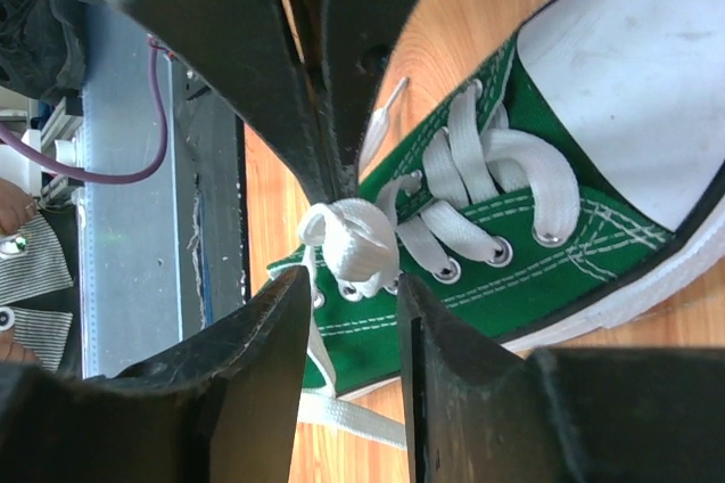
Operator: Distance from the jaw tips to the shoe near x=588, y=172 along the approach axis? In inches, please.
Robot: 0.3 in
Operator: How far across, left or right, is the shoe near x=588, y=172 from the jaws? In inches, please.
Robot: Right by 2.4 in
